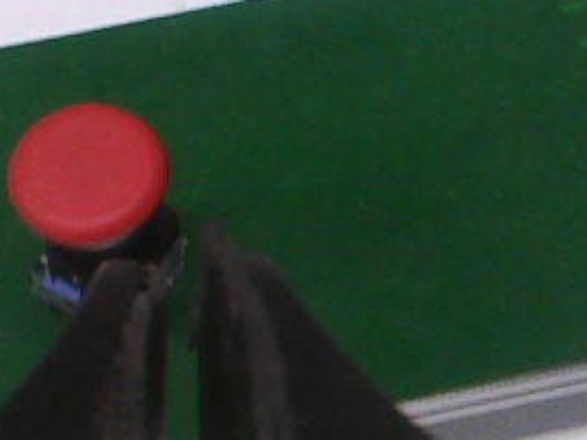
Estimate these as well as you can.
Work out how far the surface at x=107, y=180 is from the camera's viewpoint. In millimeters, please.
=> Approx. 271 mm
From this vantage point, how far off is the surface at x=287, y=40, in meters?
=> Approx. 0.357 m
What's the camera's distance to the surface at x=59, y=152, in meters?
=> Approx. 0.274 m
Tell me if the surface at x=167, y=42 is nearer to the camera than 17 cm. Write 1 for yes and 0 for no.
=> 0
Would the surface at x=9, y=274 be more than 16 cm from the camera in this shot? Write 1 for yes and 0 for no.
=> 1
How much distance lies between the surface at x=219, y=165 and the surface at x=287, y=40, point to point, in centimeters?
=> Approx. 5.3 cm
